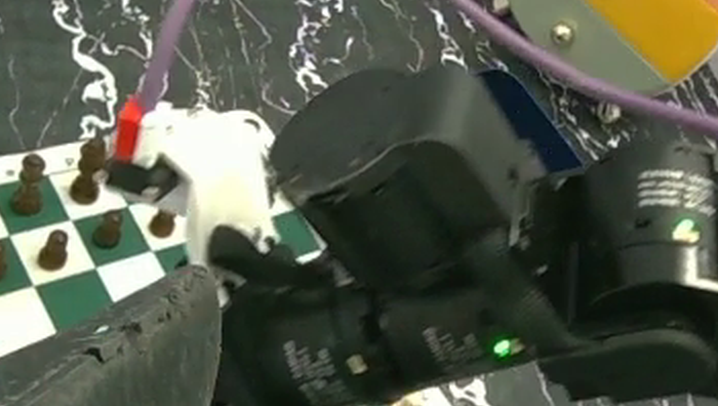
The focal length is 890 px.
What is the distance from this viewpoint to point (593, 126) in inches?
33.76

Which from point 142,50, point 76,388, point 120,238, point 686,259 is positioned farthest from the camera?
point 142,50

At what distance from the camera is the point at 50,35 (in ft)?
2.19

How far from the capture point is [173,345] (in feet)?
0.43

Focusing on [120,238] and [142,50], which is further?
[142,50]

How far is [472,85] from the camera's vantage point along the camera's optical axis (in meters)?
0.28

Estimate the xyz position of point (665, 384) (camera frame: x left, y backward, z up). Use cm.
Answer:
(-9.9, -27.5, -5.9)

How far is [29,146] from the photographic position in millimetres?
607

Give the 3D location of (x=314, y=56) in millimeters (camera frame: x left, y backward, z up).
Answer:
(34, -765, 125)

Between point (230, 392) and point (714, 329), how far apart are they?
0.18 meters

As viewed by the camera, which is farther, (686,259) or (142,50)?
(142,50)

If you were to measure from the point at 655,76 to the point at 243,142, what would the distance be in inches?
21.47

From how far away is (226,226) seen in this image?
347 millimetres

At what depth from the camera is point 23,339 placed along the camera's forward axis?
527 millimetres

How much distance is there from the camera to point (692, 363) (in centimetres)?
26.4

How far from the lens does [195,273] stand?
0.15 metres

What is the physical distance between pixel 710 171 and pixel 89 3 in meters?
0.54

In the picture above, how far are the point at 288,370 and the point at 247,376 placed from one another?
0.01 m

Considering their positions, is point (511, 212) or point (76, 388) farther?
point (511, 212)

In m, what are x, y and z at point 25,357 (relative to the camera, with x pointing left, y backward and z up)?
(0.038, -0.109, -0.018)

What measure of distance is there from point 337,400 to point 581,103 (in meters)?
0.61

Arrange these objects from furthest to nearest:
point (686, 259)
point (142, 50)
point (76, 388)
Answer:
point (142, 50), point (686, 259), point (76, 388)

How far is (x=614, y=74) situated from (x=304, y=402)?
573mm
